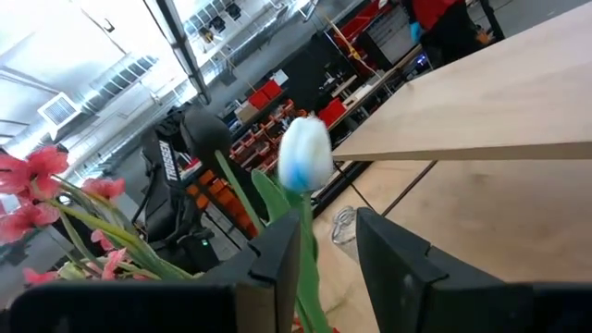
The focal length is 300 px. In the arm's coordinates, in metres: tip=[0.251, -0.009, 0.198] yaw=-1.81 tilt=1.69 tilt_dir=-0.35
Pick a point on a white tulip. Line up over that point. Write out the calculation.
White tulip: pixel (302, 153)
Spot straight below the gripper: below the picture
Error right in the picture ~ 0.004 m
Error up in the picture ~ 0.064 m
Picture right, in the arm's axes = (cos(yaw), sin(yaw)) = (cos(-1.81), sin(-1.81)) = (-0.237, -0.972)
Picture up, in the arm's axes = (-sin(yaw), cos(yaw)) = (0.972, -0.237)
Move = error right * picture right + error up * picture up = 0.004 * (-0.237, -0.972) + 0.064 * (0.972, -0.237) = (0.061, -0.019) m
New position = tip + move = (0.251, -0.009) + (0.061, -0.019) = (0.312, -0.028) m
Length of the move = sqrt(0.061**2 + (-0.019)**2) = 0.064 m
Already lined up (within 0.02 m)? 0.064 >= 0.02, so no
